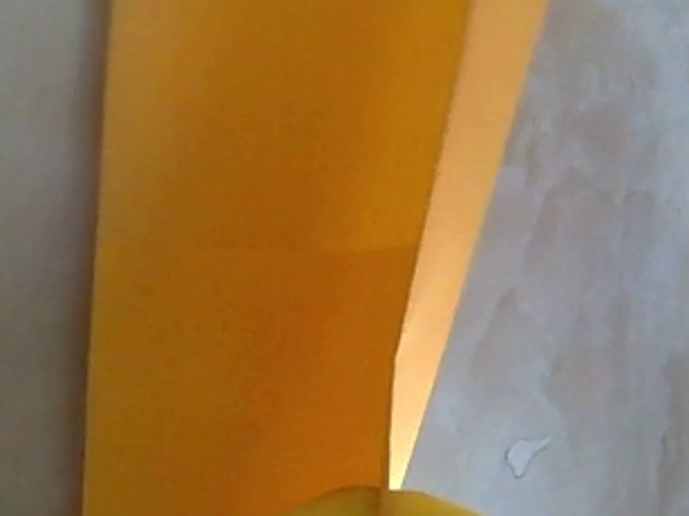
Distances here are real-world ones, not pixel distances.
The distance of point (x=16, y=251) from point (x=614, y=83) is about 6 in.
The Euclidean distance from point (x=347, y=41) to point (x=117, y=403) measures 2 in.
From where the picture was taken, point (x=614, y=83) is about 7 in away.
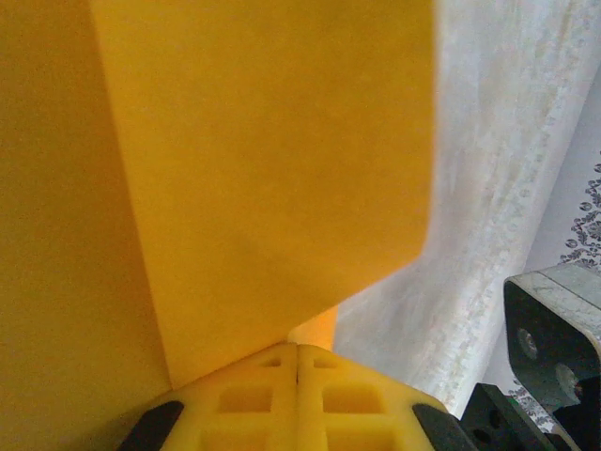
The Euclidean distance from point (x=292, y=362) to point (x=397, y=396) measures 1 in.
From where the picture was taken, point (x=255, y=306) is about 3 in away.
